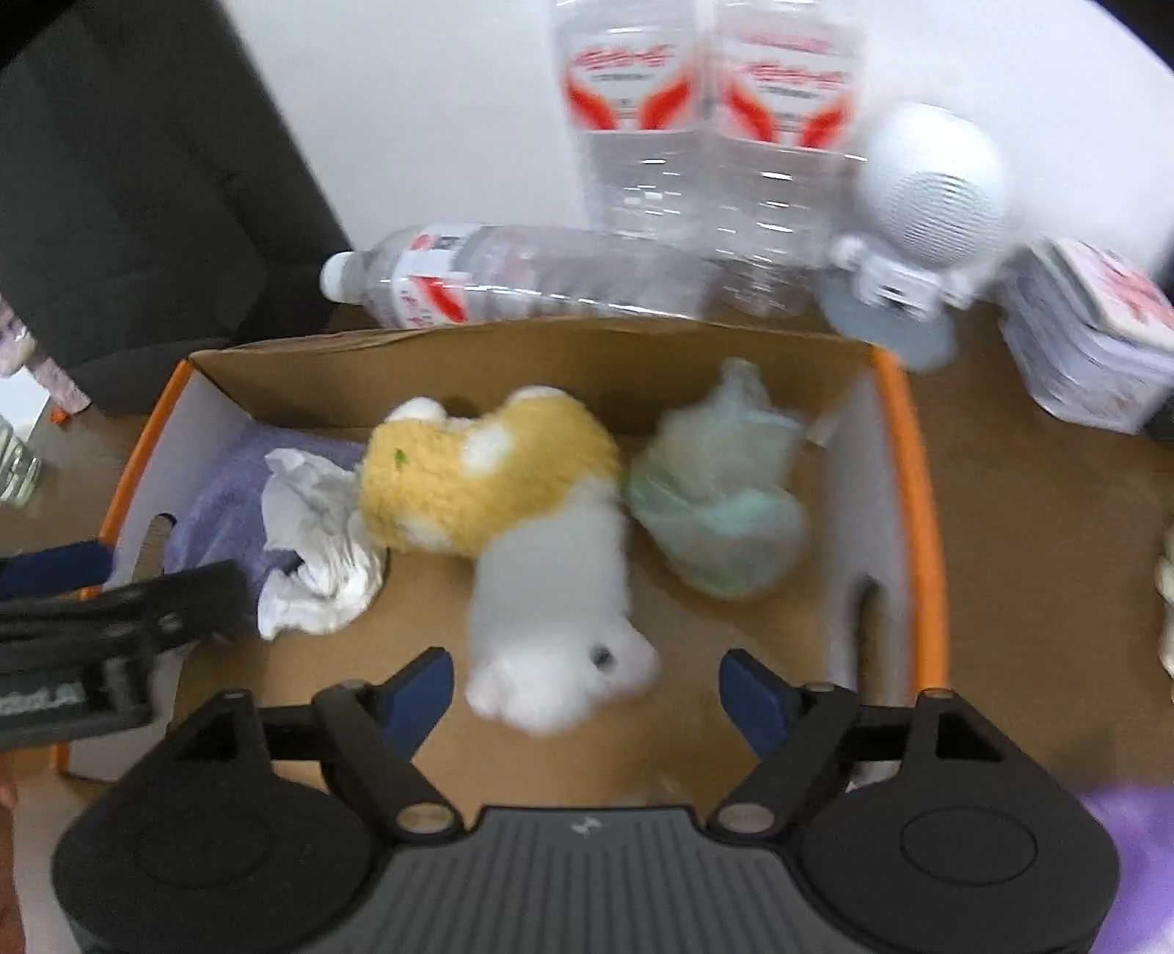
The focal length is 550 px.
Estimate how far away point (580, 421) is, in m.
0.183
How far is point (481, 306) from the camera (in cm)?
22.7
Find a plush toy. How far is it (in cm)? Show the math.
Location: (529, 529)
Edge pixels: (477, 418), (537, 734)
Size in the image = sqrt((537 - 477)^2 + (734 - 418)^2) = 322 px
Physical size ≈ 11.0 cm
Depth = focal length * physical size / size in the image = 550 * 11.0 / 322 = 18.8 cm
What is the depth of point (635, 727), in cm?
18.9
